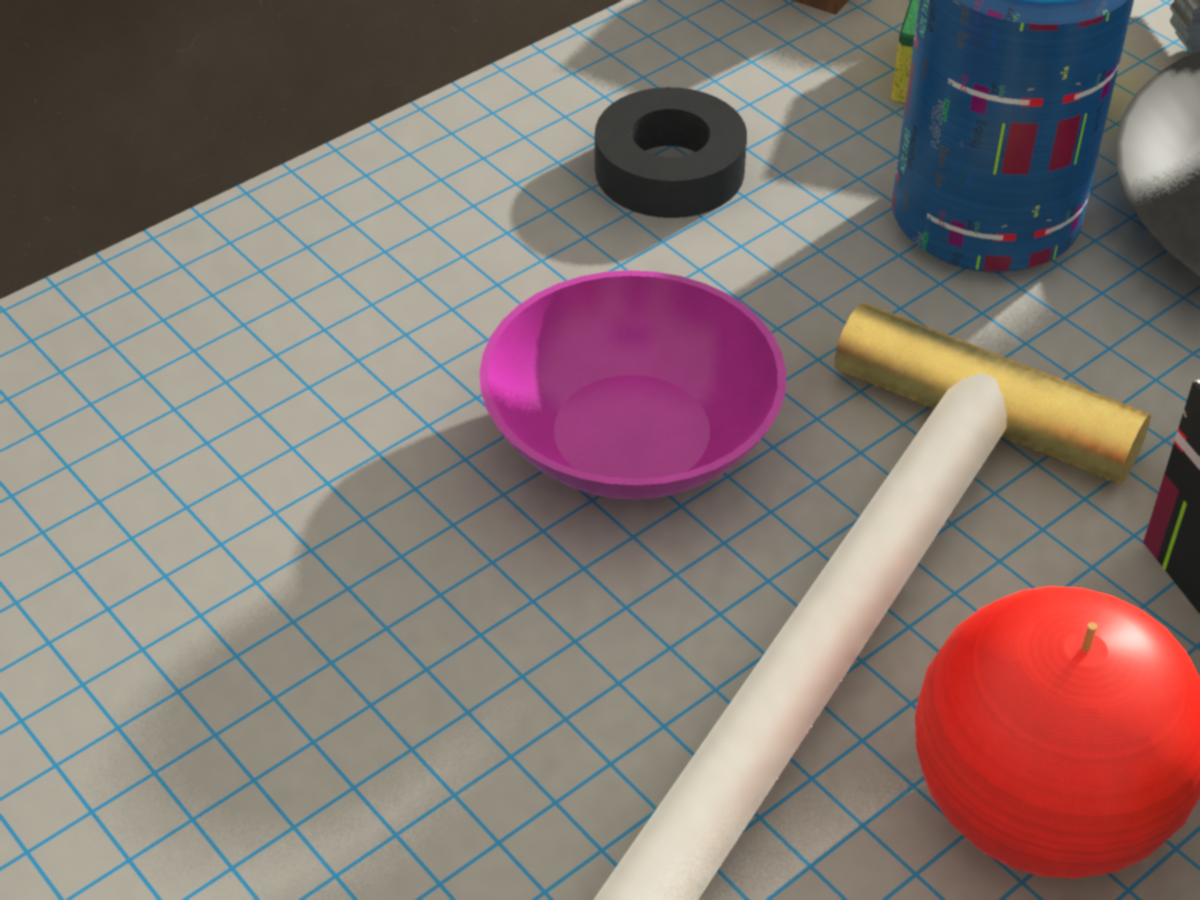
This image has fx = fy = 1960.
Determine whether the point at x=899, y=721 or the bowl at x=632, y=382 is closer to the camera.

The point at x=899, y=721

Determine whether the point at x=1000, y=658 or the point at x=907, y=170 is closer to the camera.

The point at x=1000, y=658

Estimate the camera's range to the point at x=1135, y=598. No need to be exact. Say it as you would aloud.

Sixty-five centimetres

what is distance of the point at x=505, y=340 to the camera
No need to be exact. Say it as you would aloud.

Sixty-nine centimetres

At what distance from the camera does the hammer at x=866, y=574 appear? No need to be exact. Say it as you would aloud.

Sixty-three centimetres

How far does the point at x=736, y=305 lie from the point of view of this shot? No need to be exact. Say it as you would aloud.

Seventy centimetres

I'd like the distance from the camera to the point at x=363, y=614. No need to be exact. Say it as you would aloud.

Sixty-five centimetres

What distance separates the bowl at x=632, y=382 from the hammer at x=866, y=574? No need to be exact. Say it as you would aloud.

Thirteen centimetres

